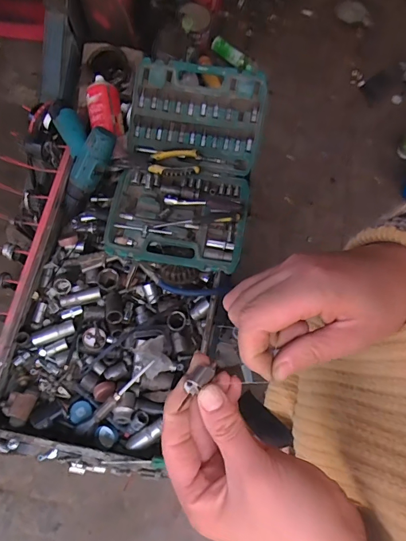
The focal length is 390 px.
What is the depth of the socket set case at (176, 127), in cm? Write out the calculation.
Edge pixels: (204, 66), (169, 264)
True span ≈ 36.8 cm
Span in the image = √((204 − 169)² + (264 − 66)²) = 201 px
Distance from the camera = focal length × true span ÷ span in the image = 390 × 36.8 ÷ 201 = 71.4 cm
